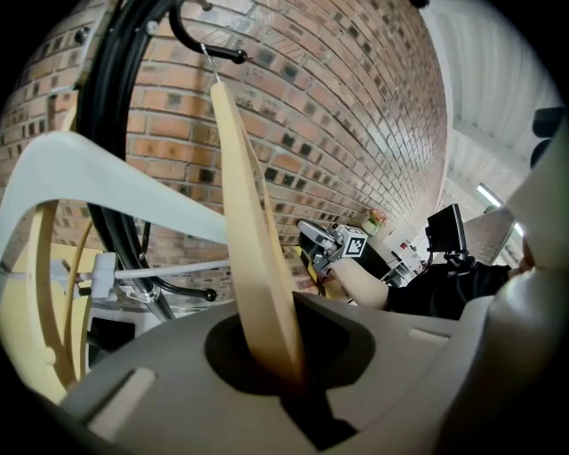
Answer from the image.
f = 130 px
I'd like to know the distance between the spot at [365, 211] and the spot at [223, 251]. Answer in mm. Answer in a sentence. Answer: As the crow flies, the spot at [365, 211] to the spot at [223, 251] is 970 mm.
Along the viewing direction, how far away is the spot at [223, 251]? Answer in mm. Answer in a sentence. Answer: The spot at [223, 251] lies at roughly 596 mm from the camera.
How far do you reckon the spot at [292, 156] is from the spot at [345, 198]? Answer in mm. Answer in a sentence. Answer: The spot at [345, 198] lies at a distance from the spot at [292, 156] of about 423 mm.
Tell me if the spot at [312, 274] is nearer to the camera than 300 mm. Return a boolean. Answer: False
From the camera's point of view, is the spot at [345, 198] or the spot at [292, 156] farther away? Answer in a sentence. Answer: Looking at the spot at [292, 156] and the spot at [345, 198], the one further back is the spot at [345, 198].
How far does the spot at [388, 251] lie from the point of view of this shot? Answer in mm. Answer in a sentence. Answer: Measured from the camera, the spot at [388, 251] is 822 mm away.
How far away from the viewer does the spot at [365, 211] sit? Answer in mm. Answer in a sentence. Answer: The distance from the camera to the spot at [365, 211] is 898 mm.
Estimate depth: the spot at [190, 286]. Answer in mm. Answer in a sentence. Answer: From where the picture was taken, the spot at [190, 286] is about 666 mm away.
